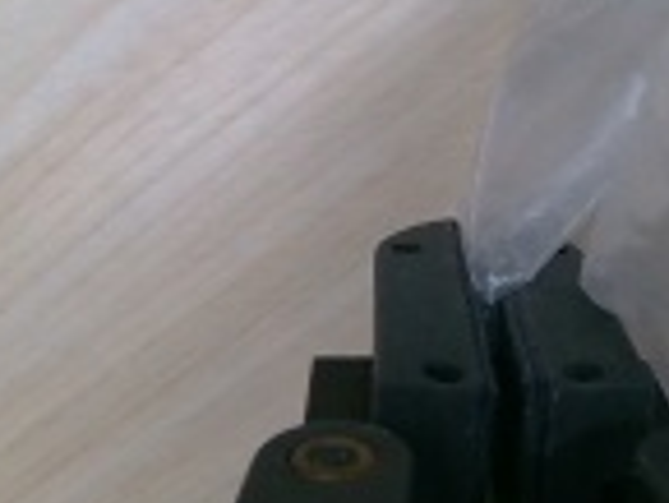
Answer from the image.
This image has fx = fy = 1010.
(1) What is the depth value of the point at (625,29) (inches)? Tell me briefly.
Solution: The point at (625,29) lies at roughly 3.8 inches from the camera.
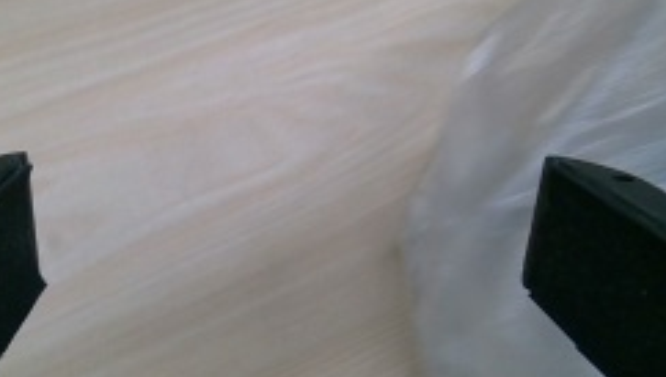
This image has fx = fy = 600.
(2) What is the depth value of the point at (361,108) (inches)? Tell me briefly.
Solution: The point at (361,108) lies at roughly 9.6 inches from the camera.
